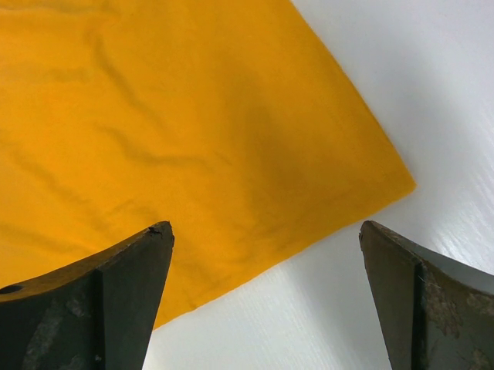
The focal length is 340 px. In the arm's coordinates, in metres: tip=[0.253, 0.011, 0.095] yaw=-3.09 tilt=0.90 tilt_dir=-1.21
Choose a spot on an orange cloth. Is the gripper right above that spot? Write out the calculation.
Orange cloth: pixel (138, 112)
Where the gripper would land: (314, 211)
Error right in the picture ≈ -0.150 m
Error up in the picture ≈ 0.080 m
Picture right, in the arm's axes = (cos(yaw), sin(yaw)) = (cos(-3.09), sin(-3.09)) = (-0.999, -0.052)
Picture up, in the arm's axes = (-sin(yaw), cos(yaw)) = (0.052, -0.999)
Move = error right * picture right + error up * picture up = -0.150 * (-0.999, -0.052) + 0.080 * (0.052, -0.999) = (0.154, -0.072) m
Goal = tip + move = (0.253, 0.011) + (0.154, -0.072) = (0.407, -0.061) m
Distance to move = sqrt(0.154^2 + (-0.072)^2) = 0.170 m
Lined up (within 0.02 m)? 0.170 >= 0.02, so no
